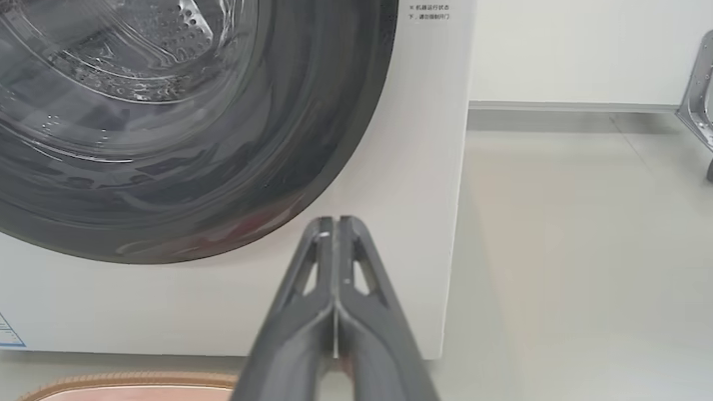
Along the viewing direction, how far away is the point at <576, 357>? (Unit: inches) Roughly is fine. 25
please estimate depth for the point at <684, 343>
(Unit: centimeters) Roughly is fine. 66
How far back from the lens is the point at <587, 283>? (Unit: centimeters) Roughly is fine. 76
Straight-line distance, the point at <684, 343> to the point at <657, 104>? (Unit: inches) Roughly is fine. 23
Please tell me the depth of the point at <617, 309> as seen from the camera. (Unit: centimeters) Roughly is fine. 71
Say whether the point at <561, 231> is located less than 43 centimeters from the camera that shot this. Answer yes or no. no
